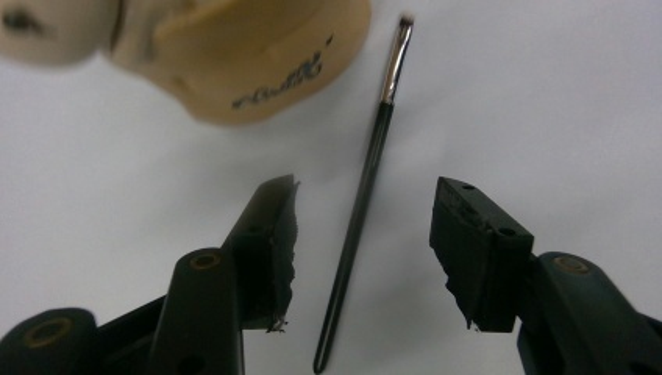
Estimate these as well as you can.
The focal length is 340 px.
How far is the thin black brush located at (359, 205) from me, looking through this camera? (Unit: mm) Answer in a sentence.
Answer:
Measured from the camera, the thin black brush located at (359, 205) is 138mm away.
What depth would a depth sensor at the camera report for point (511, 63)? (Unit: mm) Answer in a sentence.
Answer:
The camera sees point (511, 63) at a depth of 129mm.
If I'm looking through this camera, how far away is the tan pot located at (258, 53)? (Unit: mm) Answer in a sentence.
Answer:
As far as I can tell, the tan pot located at (258, 53) is 85mm from the camera.
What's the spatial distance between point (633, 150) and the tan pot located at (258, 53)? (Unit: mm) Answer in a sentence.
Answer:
Between point (633, 150) and the tan pot located at (258, 53), the distance is 136mm.
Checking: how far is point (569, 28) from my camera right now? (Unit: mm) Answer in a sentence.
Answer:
The depth at point (569, 28) is 125mm.
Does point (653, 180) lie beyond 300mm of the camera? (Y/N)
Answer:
N.
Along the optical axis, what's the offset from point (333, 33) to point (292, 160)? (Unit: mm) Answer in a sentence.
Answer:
From the camera, point (292, 160) is more distant than point (333, 33) by 45mm.
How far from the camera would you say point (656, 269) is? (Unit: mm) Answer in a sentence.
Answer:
As far as I can tell, point (656, 269) is 123mm from the camera.
